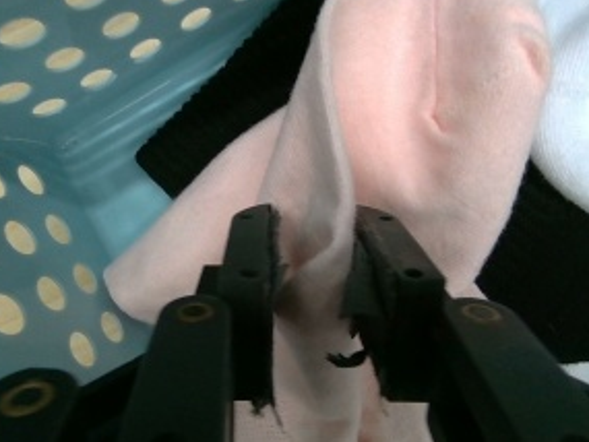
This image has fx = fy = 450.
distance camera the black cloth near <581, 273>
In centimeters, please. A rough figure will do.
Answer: I'd say 11 cm.
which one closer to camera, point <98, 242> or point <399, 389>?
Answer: Going with point <399, 389>.
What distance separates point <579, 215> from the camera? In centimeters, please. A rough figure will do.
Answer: Close to 11 cm.
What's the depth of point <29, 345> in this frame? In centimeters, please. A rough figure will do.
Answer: I'd say 9 cm.
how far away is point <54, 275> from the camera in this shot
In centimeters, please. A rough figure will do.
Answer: 11 cm, roughly.
